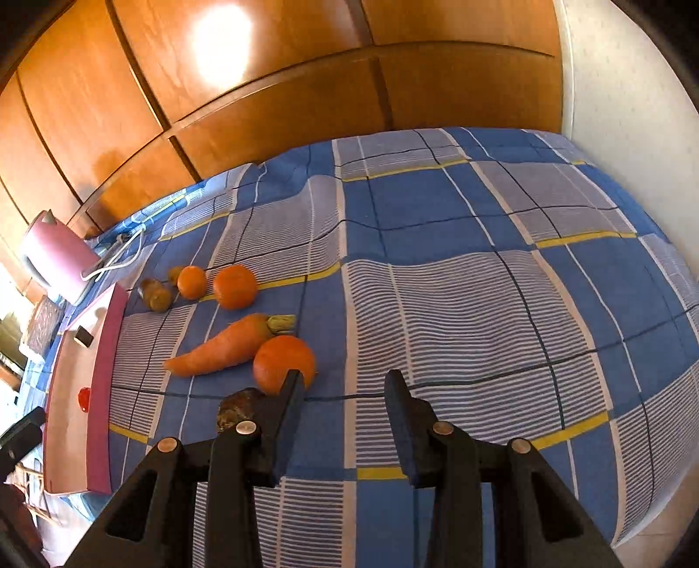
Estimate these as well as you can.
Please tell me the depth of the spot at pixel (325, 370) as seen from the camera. 6.8 in
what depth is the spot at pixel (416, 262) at 8.3 in
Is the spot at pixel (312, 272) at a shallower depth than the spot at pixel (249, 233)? yes
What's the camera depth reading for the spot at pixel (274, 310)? 8.7 in
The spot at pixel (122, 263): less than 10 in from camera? no
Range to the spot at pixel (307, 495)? 4.9 in
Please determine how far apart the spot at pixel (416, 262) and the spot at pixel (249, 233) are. 8.0 in
